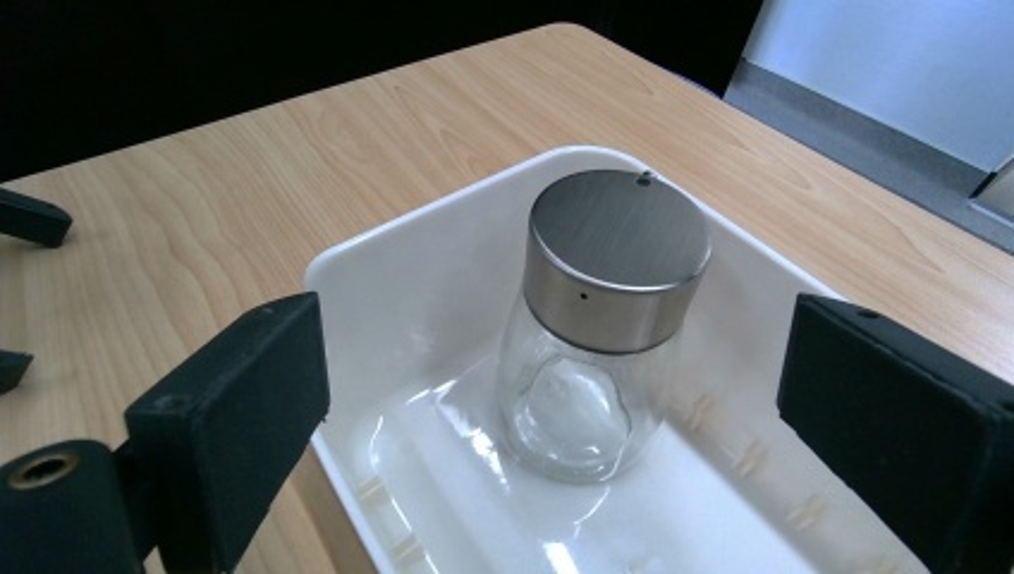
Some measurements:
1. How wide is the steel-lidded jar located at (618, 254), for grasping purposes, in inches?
2.0
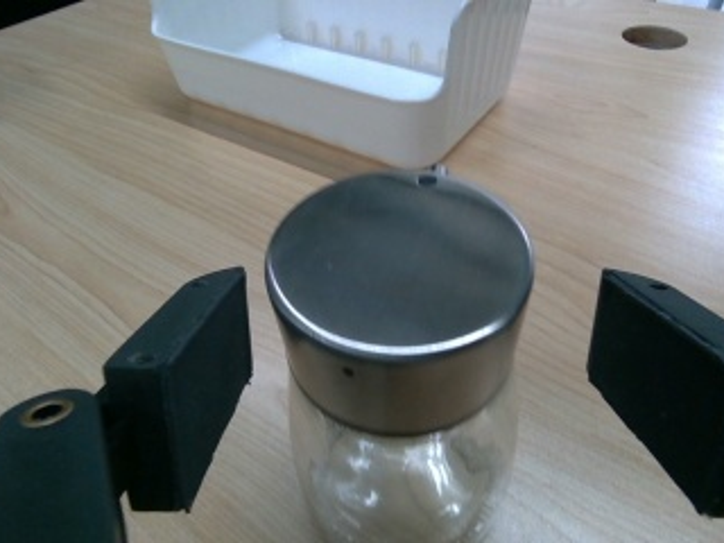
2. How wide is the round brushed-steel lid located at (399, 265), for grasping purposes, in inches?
1.7
